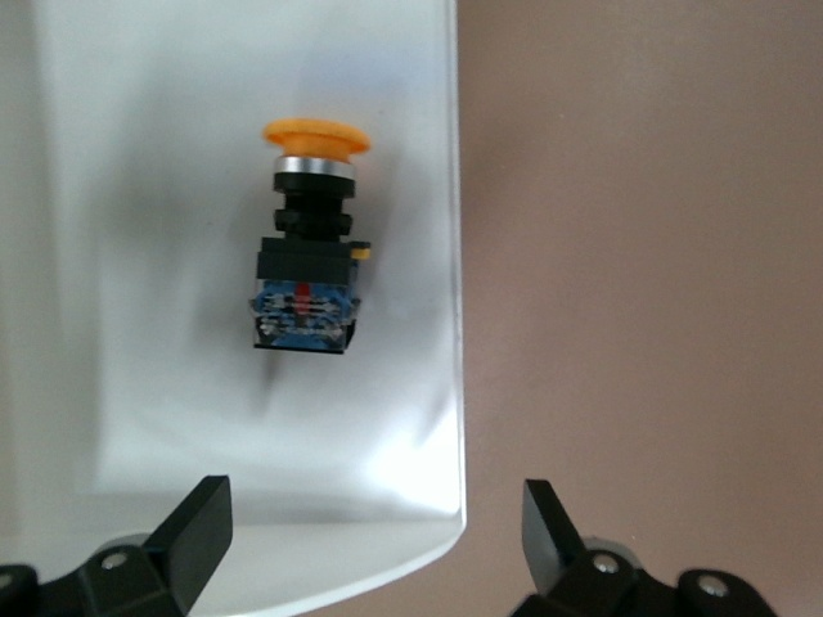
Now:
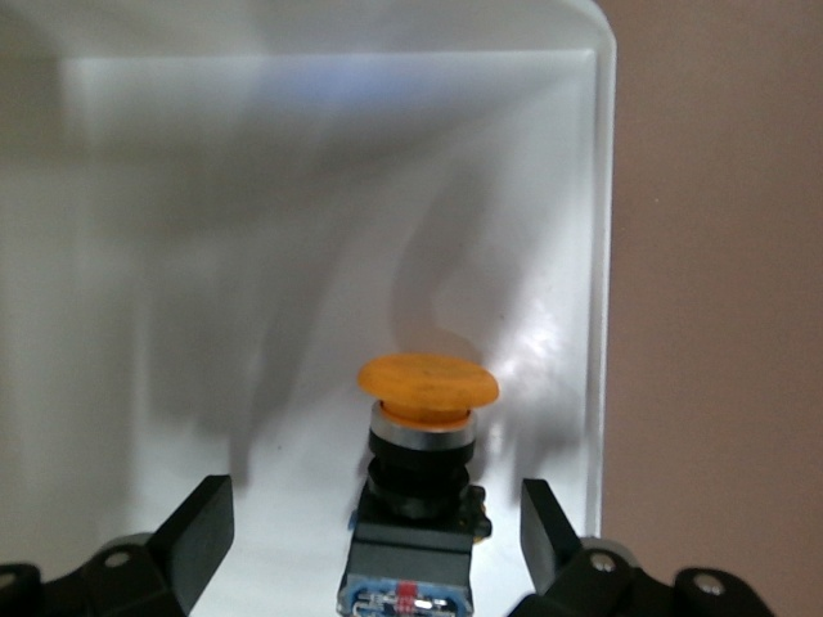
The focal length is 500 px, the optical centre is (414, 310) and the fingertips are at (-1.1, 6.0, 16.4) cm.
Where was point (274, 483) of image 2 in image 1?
[206, 248]
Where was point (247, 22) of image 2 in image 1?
out of view
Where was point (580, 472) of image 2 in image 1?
[444, 229]
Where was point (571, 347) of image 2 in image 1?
[434, 134]
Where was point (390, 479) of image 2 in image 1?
[288, 205]
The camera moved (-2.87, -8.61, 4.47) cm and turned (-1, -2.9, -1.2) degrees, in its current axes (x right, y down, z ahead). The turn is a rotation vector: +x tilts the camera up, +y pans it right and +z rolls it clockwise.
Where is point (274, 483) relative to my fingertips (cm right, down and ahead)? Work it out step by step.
Same point in image 1: (206, 248)
Lens distortion: small
With the camera's turn undone = (206, 248) rotated by (1, 2.9, 1.2) degrees = (236, 236)
Parallax in y = 236 - 483 = -247 px
Pixels from centre = 236 - 310 = -74 px
Depth = (focal length * move down - pixels from centre * move ahead) / parallax = (500 * (-8.61) - (-74) * 4.47) / (-247) = (-4305 - (-330.78)) / (-247) = -3974.22 / (-247) = 16.1 cm
Right of the camera = (x - centre x) * depth / focal length = (274 - 414) * 16.1 / 500 = -4.5 cm
Down from the camera = (y - centre y) * depth / focal length = (483 - 310) * 16.1 / 500 = 5.6 cm
From the fingertips = (right, down, depth) - fingertips = (-4.5, 5.6, 16.1) - (-1.1, 6.0, 16.4) = (-3.4, -0.4, -0.3) cm
Between the fingers? maybe
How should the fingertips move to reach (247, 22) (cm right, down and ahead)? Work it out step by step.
Same point in image 1: out of view, so can't triangulate
Estimated depth ≈ 14.4 cm
Right of the camera = (x - centre x) * depth / focal length = (247 - 414) * 14.4 / 500 = -4.8 cm
Down from the camera = (y - centre y) * depth / focal length = (22 - 310) * 14.4 / 500 = -8.3 cm
From the fingertips = (right, down, depth) - fingertips = (-4.8, -8.3, 14.4) - (-1.1, 6.0, 16.4) = (-3.7, -14.3, -2.0) cm
Between the fingers? no
